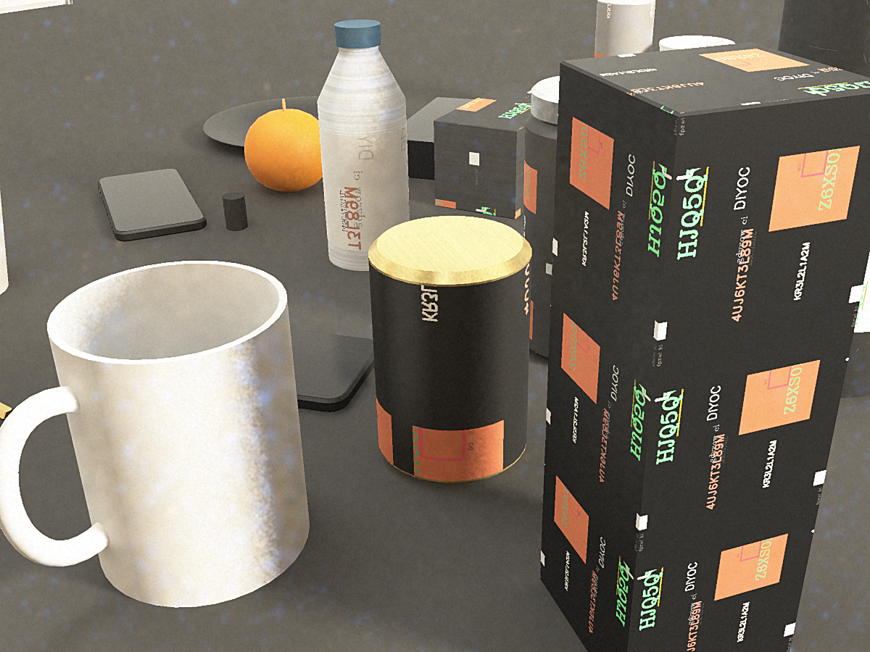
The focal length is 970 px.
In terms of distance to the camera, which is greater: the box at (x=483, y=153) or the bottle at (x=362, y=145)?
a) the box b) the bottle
a) the box

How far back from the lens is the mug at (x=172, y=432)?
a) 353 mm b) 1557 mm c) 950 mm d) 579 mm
a) 353 mm

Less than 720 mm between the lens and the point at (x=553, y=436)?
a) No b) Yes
b) Yes

